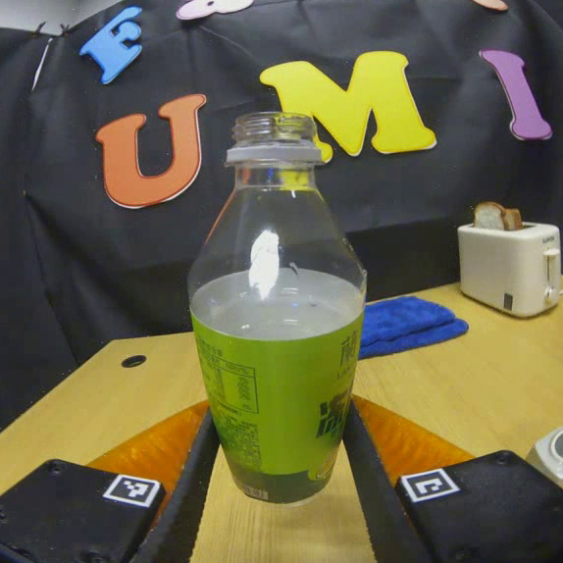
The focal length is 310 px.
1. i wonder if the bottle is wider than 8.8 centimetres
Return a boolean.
false
